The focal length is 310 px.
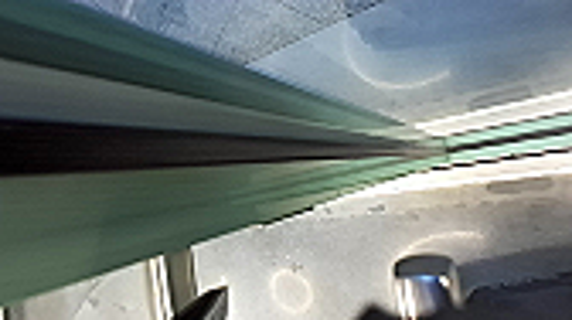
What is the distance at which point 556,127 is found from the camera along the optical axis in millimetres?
657

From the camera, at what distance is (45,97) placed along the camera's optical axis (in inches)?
4.15

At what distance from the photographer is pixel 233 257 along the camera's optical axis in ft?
5.02

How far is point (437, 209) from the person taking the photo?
1024mm

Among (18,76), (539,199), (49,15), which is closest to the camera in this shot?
(18,76)

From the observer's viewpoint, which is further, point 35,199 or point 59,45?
point 59,45

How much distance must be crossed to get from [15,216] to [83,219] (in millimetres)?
23

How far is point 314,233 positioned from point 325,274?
0.17 m

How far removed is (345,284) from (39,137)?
1.27 m

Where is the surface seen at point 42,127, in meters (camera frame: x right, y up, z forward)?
(-0.075, 0.010, 0.095)

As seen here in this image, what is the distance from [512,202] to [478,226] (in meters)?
0.12

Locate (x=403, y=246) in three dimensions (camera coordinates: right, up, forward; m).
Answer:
(0.419, -0.309, 1.088)

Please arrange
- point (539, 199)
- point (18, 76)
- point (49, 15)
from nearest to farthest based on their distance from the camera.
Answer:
point (18, 76) < point (49, 15) < point (539, 199)

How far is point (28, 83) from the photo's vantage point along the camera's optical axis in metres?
0.11

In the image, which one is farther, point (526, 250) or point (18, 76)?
point (526, 250)

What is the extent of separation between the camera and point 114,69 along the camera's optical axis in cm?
14.9

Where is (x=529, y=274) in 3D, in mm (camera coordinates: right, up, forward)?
(712, -334, 893)

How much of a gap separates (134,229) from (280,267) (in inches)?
51.69

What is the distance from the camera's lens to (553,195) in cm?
86.2

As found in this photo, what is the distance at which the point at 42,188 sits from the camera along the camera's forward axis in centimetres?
11.0

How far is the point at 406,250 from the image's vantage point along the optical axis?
1.08m

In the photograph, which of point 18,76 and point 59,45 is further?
point 59,45

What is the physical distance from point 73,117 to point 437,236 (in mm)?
1124
